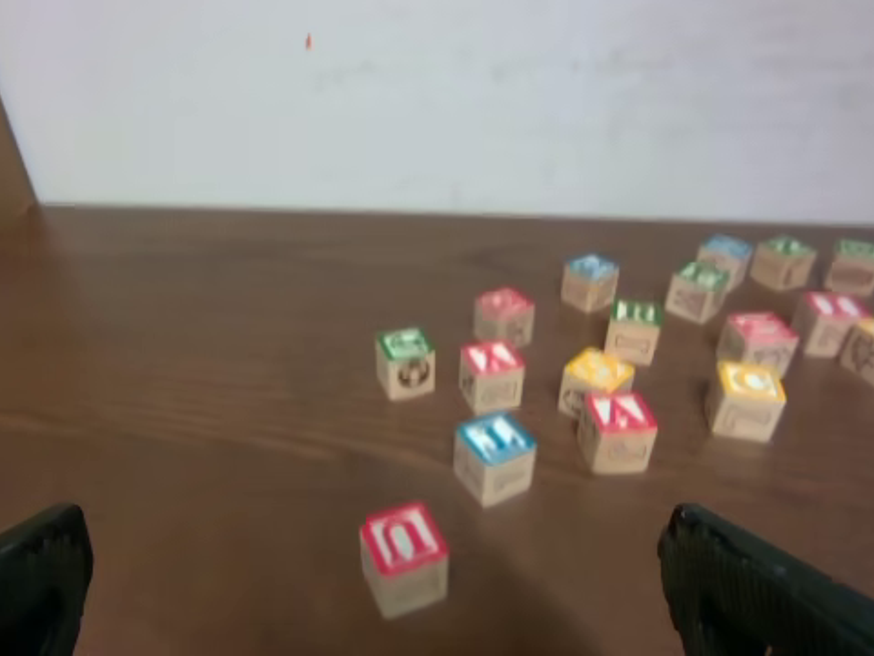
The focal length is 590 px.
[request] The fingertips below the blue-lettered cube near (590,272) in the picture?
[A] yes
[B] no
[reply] [A]
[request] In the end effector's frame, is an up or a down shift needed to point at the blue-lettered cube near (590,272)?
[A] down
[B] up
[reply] [A]
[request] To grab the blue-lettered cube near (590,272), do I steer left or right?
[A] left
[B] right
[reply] [B]
